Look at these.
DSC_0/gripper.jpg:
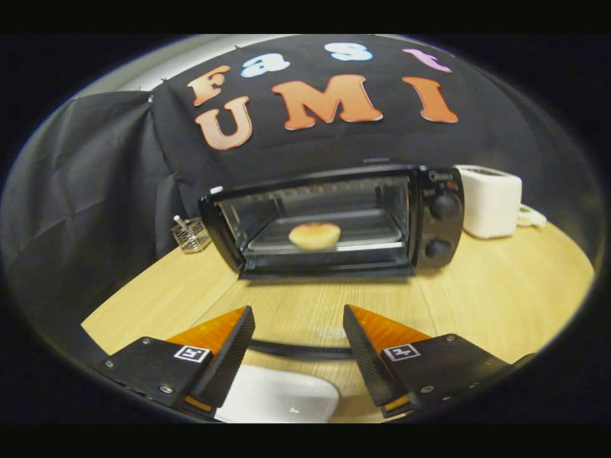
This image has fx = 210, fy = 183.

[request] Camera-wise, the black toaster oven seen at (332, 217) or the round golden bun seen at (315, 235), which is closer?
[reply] The round golden bun
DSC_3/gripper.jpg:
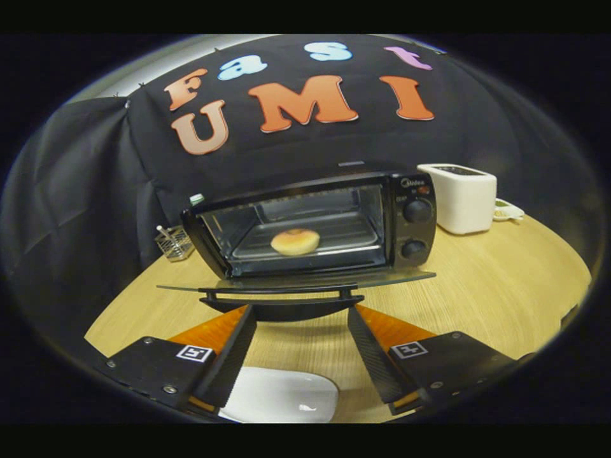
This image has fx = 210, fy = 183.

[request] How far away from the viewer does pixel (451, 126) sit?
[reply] 0.554 metres
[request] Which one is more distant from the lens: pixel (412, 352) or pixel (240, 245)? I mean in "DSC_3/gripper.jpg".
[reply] Pixel (240, 245)
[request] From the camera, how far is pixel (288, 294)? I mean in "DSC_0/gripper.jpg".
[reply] 0.287 metres
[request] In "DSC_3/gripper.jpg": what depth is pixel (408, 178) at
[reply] 0.211 metres
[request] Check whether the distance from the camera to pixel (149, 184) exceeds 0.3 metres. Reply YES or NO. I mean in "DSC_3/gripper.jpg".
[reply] YES
